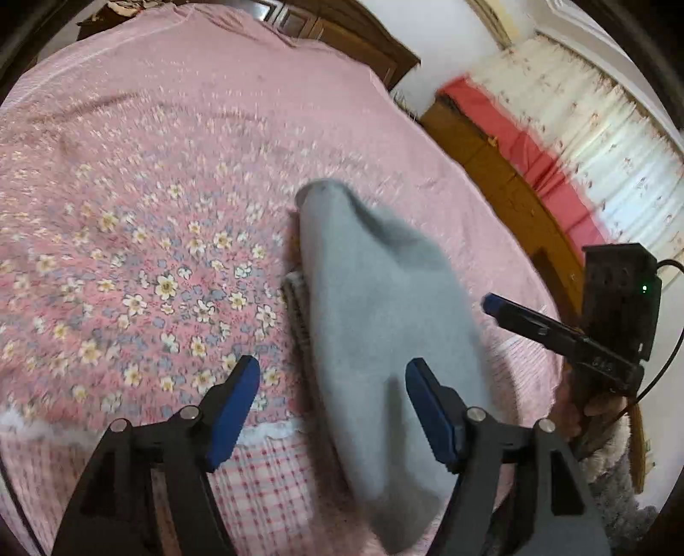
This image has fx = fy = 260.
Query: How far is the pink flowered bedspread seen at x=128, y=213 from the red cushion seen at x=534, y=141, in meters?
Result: 2.385
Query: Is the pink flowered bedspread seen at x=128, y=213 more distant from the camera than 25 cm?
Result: no
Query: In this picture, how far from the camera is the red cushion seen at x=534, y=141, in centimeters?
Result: 134.0
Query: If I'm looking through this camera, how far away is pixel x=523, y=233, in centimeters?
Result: 141.8
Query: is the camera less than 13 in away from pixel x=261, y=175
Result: yes
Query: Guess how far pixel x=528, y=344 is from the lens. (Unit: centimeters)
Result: 36.0
